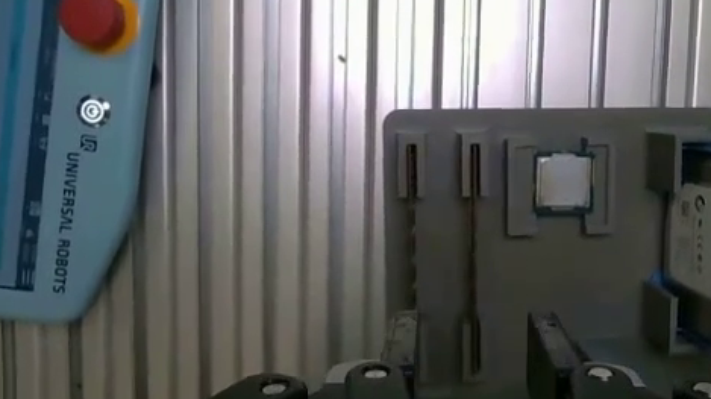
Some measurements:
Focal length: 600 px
Q1. If the arm slides the blue teach pendant to the left in the image, does that move it toward or away from the CPU chip at (564, 182)?
A1. away from

Q2. If the wrist turned the camera toward the grey holder tray at (551, 279), would it be turning left or right?
A2. right

Q3. Nudge the CPU chip at (564, 182) a little rightward in the picture: are the blue teach pendant and the CPU chip at (564, 182) then closer together or further apart?
A3. further apart

Q4. Which half of the photo, right or left, would you crop off to keep the part of the grey holder tray at (551, 279)?
A4. left

